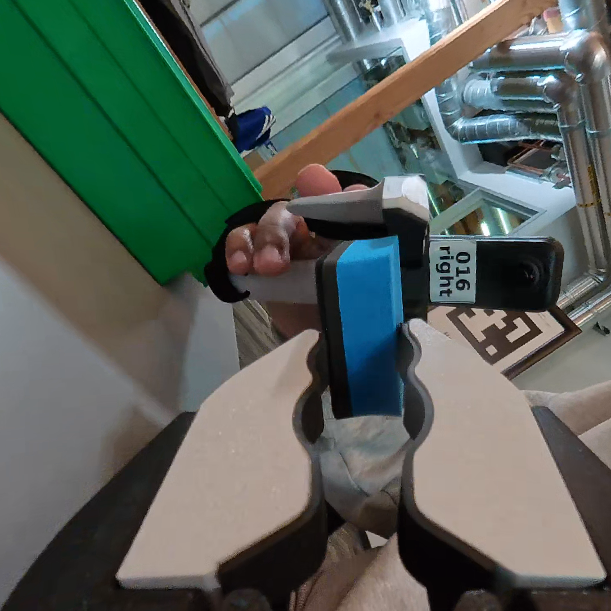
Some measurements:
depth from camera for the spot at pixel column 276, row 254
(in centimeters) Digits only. 23.7
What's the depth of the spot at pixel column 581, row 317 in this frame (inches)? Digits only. 112.0
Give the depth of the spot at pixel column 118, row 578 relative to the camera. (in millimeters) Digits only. 63
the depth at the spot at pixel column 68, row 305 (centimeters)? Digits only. 24.0
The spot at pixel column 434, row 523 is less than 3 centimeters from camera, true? no
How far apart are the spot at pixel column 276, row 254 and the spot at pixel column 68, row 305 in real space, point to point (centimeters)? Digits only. 10.3
